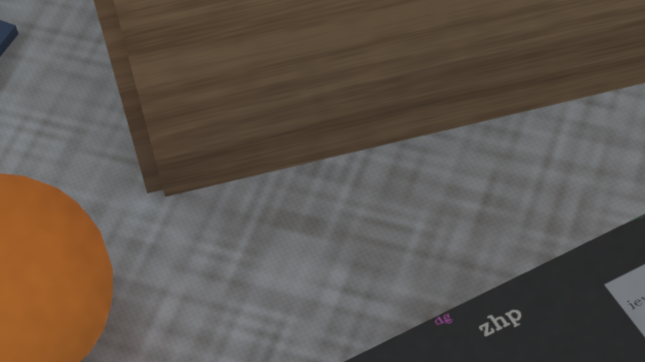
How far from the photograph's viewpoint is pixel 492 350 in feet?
1.358

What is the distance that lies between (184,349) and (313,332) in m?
0.044

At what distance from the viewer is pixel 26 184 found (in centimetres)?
47.9

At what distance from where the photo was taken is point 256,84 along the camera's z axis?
0.512m

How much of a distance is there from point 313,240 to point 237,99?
0.058 metres

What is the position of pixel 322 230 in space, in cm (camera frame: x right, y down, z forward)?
(0.0, 1.8, 53.5)

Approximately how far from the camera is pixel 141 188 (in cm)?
55.1

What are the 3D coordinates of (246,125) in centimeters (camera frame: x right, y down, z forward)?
(-2.7, -2.0, 52.8)

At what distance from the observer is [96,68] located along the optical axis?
23.17 inches

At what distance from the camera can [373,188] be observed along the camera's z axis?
1.785 ft

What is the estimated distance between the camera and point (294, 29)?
0.495 meters

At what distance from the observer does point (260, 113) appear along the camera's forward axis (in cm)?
52.4

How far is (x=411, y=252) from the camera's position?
1.727 ft

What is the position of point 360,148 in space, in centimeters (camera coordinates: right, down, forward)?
(1.4, -1.2, 55.4)
